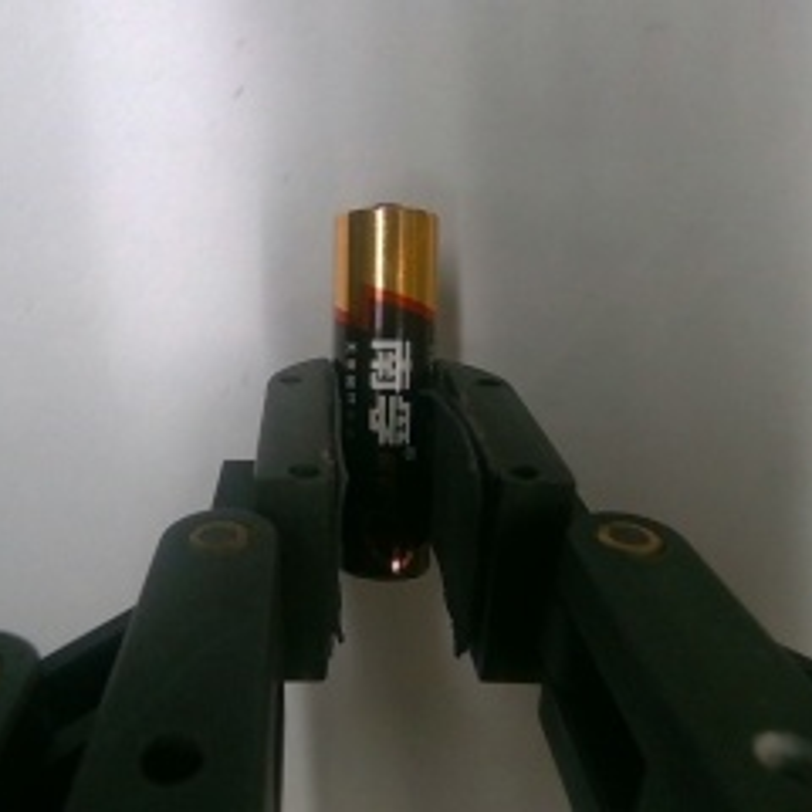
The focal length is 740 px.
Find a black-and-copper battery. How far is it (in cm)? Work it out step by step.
Pixel: (387, 235)
Opposite edges: (385, 204), (385, 576)
Size in the image = 576 − 204 = 372 px
Actual size ≈ 4.2 cm
Depth = focal length × actual size ÷ size in the image = 740 × 4.2 ÷ 372 = 8.4 cm
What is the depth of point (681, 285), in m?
0.12
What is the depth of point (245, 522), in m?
0.07
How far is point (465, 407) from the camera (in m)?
0.08
